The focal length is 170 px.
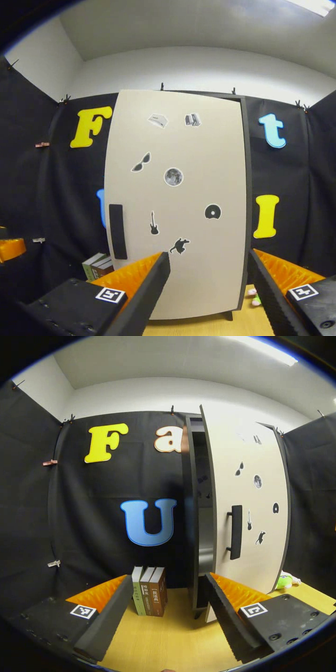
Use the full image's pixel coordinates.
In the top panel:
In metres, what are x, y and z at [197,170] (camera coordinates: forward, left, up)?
(0.387, -0.068, -0.005)

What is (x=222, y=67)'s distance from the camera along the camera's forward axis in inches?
42.57

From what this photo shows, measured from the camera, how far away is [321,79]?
0.98m

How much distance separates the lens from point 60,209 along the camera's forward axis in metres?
0.78

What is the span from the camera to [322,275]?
0.51 m

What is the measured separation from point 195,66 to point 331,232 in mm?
1616

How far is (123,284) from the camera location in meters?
0.09

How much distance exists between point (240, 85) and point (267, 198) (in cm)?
94.0

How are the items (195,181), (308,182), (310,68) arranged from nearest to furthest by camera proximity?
1. (195,181)
2. (308,182)
3. (310,68)

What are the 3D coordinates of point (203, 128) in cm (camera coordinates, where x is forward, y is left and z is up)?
(40.7, -8.5, 11.4)

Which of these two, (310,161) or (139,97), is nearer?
(139,97)

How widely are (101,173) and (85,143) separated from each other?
0.732ft

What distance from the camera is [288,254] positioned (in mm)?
815

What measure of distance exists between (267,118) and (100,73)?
4.072ft

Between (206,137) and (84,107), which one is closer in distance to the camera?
(206,137)

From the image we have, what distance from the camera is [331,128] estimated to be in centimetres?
63.7

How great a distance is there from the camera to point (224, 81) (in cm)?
105.5
